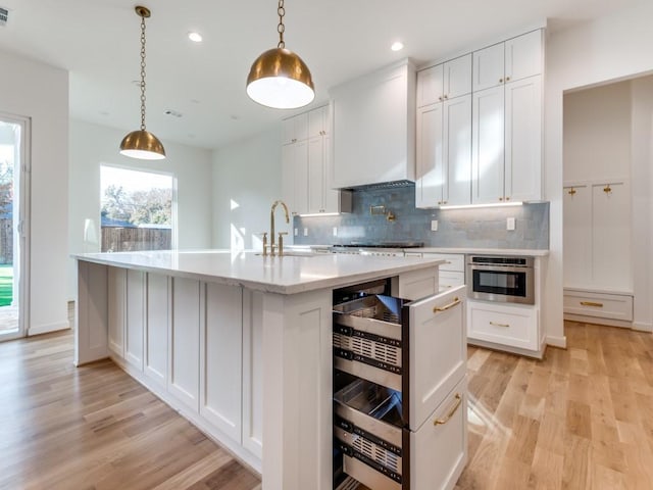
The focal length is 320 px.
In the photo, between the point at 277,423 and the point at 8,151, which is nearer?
the point at 277,423

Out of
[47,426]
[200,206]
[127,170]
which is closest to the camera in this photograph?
[47,426]

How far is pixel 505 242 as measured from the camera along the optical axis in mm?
3250

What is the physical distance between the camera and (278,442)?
101cm

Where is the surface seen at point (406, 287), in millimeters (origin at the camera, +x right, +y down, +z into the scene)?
(393, 208, 1562)

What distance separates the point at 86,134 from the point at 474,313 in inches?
238

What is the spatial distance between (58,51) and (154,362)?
326cm

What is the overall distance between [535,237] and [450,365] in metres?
2.44

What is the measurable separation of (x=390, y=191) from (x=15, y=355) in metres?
4.10

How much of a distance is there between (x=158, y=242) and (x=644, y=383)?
6.68 meters

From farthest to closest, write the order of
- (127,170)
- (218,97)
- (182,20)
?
(127,170) → (218,97) → (182,20)

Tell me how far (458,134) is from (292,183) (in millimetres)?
2446

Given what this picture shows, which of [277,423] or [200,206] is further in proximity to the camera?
[200,206]

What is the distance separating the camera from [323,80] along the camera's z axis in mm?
3785

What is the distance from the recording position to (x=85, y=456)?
1.48 metres

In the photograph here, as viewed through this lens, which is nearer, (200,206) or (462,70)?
(462,70)

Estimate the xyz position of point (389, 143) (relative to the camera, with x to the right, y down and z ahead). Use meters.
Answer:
(0.69, -1.11, 3.49)

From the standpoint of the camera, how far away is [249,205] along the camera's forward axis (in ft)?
19.4

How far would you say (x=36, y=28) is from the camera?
2.77m

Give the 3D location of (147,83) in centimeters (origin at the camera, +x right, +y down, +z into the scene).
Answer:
(-213, -193, 379)

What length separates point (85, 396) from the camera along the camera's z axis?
2.03 m

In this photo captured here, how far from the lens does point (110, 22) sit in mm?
2729

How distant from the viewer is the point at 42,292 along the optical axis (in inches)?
133
